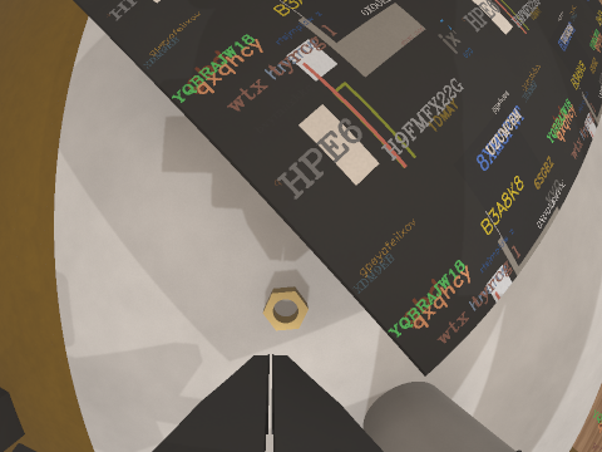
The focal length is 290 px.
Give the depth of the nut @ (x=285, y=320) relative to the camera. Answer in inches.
Roughly 5.5 inches from the viewpoint.
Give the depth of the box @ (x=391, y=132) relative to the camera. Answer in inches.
Roughly 2.9 inches from the viewpoint.
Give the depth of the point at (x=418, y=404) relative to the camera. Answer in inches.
Roughly 4.9 inches from the viewpoint.
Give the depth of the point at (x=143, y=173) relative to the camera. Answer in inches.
Roughly 5.6 inches from the viewpoint.
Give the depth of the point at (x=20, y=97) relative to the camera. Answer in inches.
Roughly 27.9 inches from the viewpoint.
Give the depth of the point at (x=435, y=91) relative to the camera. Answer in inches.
Roughly 2.9 inches from the viewpoint.
